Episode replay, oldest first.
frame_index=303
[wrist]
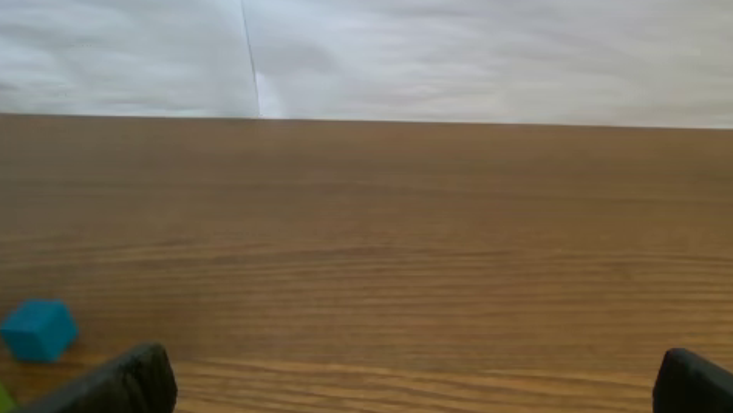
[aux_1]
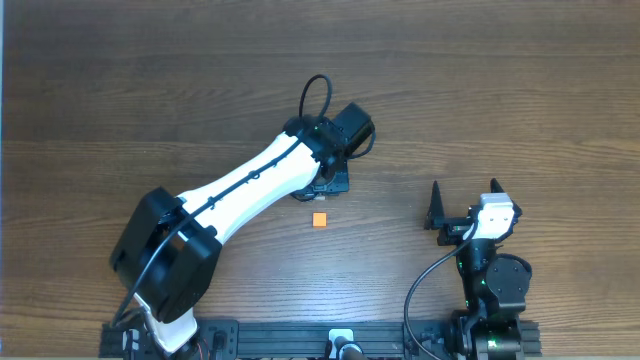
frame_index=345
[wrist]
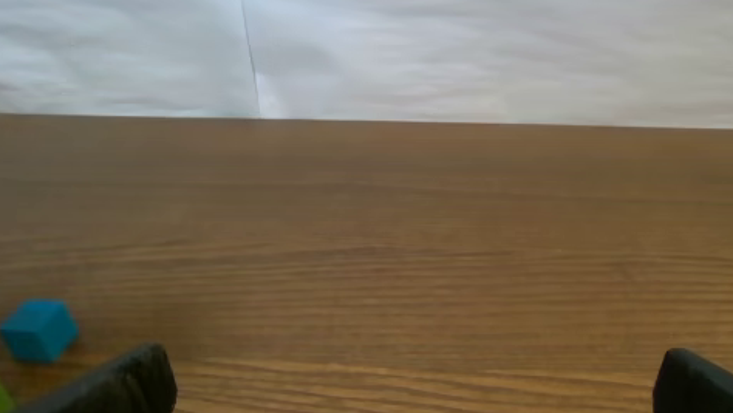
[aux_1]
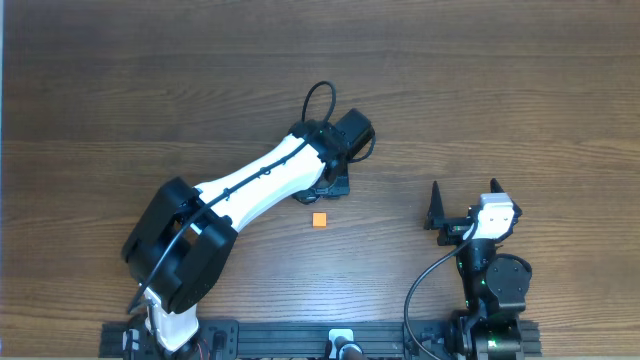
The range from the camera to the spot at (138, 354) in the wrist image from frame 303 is 0.09 metres.
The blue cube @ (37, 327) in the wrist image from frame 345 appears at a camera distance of 0.33 metres.
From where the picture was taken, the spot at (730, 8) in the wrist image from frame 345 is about 0.51 metres away.
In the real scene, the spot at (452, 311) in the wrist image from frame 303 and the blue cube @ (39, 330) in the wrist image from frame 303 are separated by 0.26 metres, point to point.
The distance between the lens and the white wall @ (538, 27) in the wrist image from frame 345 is 0.55 metres.
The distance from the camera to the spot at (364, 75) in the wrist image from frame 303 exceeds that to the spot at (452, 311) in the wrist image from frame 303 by 0.26 metres.
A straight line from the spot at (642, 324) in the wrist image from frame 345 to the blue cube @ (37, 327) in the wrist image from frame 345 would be 0.39 metres long.
